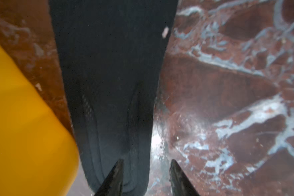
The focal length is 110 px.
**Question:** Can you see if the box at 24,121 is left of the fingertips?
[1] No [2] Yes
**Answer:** 2

